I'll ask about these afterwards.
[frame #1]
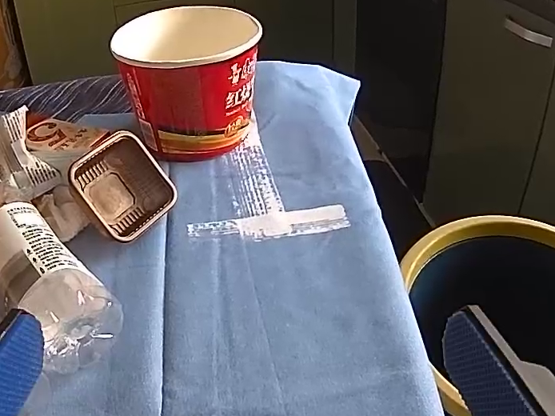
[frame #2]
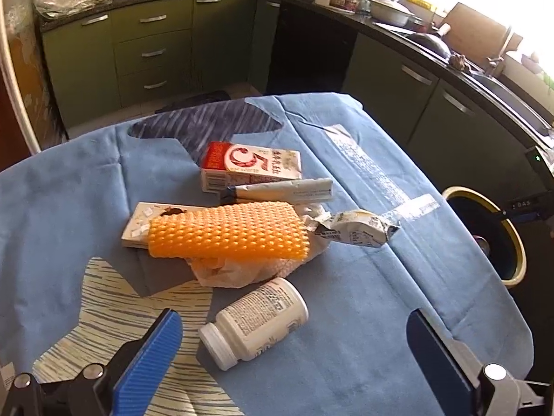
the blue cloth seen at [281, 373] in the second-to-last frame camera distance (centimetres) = 26.0
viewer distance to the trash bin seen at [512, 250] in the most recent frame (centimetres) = 47.7
